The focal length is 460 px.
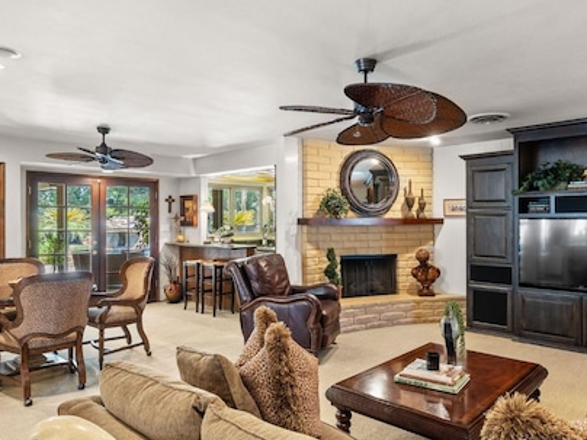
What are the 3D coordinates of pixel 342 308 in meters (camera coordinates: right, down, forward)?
(0.59, 1.06, 5.42)

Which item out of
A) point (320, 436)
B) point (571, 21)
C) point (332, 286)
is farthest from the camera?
point (332, 286)

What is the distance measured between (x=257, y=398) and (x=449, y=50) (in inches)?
90.4

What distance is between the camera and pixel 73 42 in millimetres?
2773

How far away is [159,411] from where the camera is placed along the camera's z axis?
1.35 m

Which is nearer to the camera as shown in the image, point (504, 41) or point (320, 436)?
point (320, 436)

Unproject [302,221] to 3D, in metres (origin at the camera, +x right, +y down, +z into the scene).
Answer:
(0.13, 0.02, 5.65)

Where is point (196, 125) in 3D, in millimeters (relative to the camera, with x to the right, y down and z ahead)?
(-1045, -1034, 5083)

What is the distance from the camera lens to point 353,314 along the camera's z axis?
549cm

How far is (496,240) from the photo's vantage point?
5.15 meters

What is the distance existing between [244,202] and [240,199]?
0.12 meters

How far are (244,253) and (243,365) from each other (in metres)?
4.87

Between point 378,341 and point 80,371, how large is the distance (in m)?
2.86

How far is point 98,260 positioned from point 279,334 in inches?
245

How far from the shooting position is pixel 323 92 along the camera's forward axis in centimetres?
373

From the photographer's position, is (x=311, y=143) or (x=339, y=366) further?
(x=311, y=143)

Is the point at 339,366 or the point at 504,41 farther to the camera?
the point at 339,366

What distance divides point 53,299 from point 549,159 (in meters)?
5.15

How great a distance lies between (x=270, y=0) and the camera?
218 centimetres

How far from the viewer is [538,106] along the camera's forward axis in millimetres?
4094

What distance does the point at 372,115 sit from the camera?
2663mm

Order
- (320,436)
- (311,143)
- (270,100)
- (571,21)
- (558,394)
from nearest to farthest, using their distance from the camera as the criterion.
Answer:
(320,436)
(571,21)
(558,394)
(270,100)
(311,143)

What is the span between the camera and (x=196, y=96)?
394 cm
